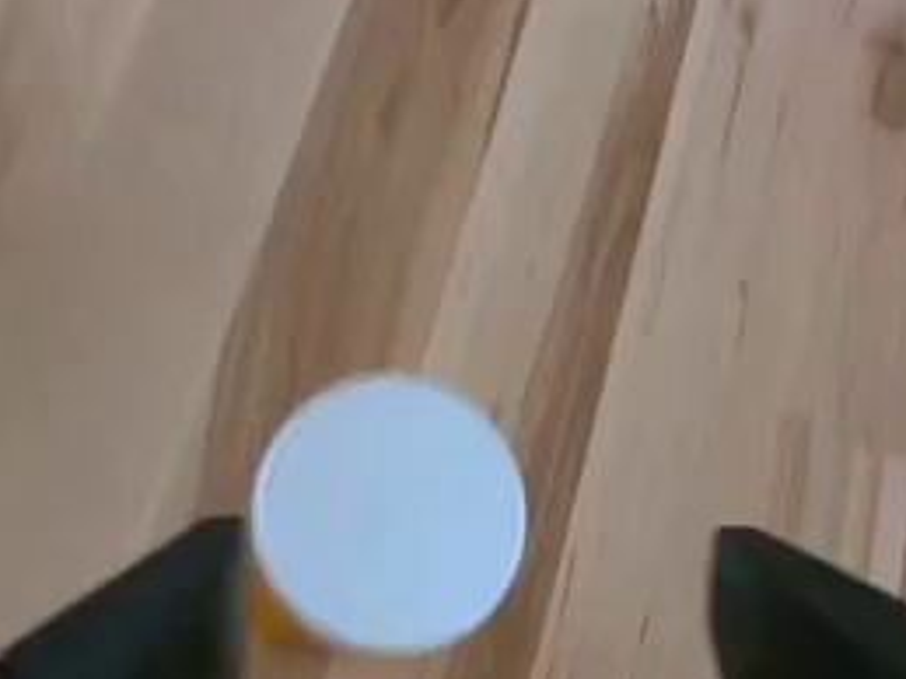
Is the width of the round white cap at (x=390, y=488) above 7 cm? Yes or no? no
